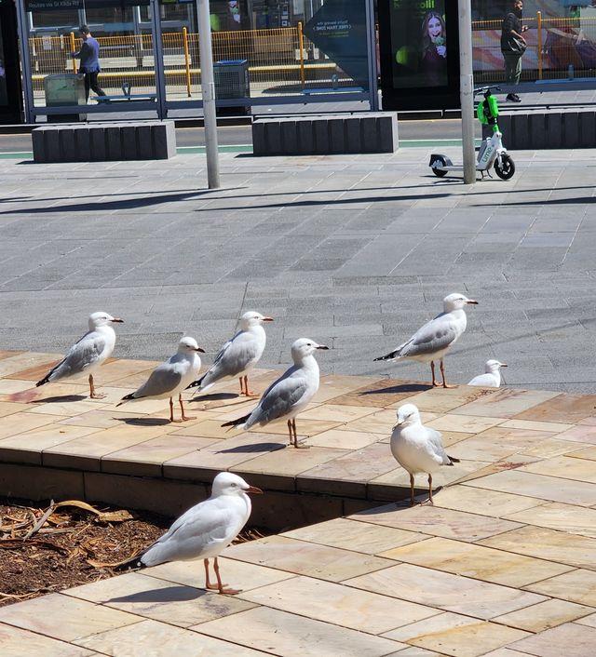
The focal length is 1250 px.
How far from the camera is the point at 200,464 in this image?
756 cm

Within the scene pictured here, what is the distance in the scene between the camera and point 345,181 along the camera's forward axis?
19781 mm

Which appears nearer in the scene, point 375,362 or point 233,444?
point 233,444

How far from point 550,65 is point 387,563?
23670 mm

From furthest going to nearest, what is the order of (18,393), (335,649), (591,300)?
(591,300)
(18,393)
(335,649)

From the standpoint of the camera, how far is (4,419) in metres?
8.85

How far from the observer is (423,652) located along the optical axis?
5070mm

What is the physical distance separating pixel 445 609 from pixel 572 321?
237 inches

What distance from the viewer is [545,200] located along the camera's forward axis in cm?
1706

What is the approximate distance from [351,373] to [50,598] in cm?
447

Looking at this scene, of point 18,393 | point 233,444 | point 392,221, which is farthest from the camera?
point 392,221

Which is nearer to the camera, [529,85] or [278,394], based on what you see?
[278,394]

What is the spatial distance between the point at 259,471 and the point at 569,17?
22.9 m

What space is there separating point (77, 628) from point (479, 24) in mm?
24645

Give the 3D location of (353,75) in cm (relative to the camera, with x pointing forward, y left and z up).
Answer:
(2800, -124, 566)

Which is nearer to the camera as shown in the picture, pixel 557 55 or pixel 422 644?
pixel 422 644

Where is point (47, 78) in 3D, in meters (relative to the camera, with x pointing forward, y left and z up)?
(29.69, 5.95, 5.93)

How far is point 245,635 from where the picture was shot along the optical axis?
531 centimetres

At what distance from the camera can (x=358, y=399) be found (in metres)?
8.95

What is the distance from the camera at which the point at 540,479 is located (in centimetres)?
711

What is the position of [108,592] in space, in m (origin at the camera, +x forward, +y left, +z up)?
(5.90, 0.89, -1.24)

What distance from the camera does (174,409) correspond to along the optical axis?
29.5 ft

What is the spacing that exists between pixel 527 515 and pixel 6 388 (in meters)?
4.71
